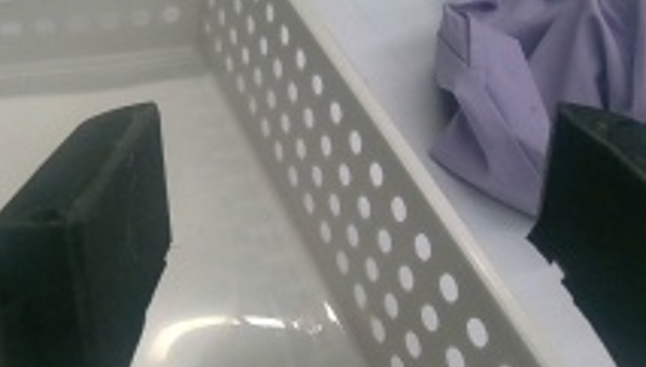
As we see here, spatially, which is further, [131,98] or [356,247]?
[131,98]

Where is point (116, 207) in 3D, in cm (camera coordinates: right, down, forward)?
(-2.7, 0.3, 8.5)

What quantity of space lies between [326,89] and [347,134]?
0.019 meters

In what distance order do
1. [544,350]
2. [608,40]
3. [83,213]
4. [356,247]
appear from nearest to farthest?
1. [83,213]
2. [544,350]
3. [356,247]
4. [608,40]

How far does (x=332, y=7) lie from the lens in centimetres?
39.8

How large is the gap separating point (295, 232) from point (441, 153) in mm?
90

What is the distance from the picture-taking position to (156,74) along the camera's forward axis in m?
0.327

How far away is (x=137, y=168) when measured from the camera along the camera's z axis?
94 mm

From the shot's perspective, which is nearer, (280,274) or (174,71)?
(280,274)

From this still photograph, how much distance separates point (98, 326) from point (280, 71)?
195 millimetres

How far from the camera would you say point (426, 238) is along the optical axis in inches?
7.55

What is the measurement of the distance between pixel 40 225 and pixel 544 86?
267 mm

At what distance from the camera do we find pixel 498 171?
28.7 centimetres

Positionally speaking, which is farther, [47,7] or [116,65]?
[116,65]

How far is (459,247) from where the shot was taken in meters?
0.178

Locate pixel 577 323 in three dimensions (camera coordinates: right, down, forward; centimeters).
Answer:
(10.5, 5.8, 27.1)

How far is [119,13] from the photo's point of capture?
12.35 inches

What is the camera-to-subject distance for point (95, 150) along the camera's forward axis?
0.090 m

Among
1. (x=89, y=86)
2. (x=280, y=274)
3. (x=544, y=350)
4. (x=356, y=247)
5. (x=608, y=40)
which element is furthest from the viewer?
(x=89, y=86)

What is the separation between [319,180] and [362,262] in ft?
0.122

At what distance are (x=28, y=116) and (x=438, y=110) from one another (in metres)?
0.201

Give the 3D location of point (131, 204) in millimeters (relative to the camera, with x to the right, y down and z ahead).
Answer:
(-26, 3, 90)

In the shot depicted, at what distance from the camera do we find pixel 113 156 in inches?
3.48
